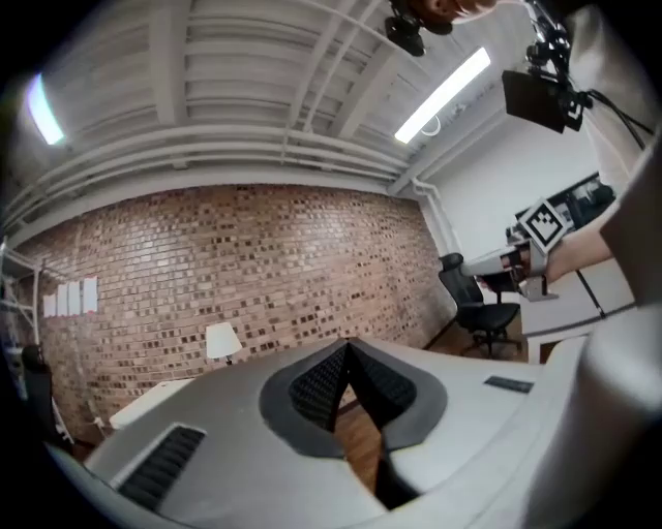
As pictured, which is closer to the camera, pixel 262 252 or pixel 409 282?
pixel 262 252

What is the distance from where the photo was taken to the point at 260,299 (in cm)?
107.2

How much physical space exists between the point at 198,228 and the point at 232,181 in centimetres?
55.5

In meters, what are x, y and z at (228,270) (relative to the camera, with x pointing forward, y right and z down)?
(1.021, -0.820, 0.068)

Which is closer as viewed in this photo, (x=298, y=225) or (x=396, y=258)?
(x=298, y=225)

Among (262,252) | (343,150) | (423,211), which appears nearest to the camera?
(262,252)

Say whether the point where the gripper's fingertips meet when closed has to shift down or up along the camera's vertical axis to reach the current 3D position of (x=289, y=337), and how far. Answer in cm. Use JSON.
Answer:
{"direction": "down", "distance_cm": 52.5}

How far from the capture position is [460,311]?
1236 millimetres

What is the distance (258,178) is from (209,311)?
1263mm

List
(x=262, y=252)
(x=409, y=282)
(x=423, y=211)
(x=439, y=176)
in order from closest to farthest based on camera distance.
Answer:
(x=262, y=252), (x=409, y=282), (x=439, y=176), (x=423, y=211)

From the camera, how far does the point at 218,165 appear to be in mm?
1172

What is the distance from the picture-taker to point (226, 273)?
3.306ft

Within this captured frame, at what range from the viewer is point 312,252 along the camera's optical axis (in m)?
1.37

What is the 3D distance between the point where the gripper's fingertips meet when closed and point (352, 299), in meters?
1.34

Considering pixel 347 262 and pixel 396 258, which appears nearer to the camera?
pixel 347 262

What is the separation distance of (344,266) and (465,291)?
4.187ft

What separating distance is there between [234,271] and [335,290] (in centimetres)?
84.4

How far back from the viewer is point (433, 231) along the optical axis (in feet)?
7.96

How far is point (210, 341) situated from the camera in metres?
0.64

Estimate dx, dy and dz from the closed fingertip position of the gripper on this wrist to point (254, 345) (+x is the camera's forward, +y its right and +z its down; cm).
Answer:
(84.7, -60.2, 55.3)

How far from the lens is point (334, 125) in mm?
1306

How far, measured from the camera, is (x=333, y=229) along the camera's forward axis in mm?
1547

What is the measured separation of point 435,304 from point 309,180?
231.9 cm

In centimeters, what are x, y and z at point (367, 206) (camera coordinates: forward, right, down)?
(189.0, 37.5, -69.7)

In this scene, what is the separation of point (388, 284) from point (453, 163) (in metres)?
2.15

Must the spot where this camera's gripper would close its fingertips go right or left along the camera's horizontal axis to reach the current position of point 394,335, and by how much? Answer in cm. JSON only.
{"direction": "right", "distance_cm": 59.1}

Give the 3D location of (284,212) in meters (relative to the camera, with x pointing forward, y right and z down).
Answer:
(1.365, -0.490, -0.453)
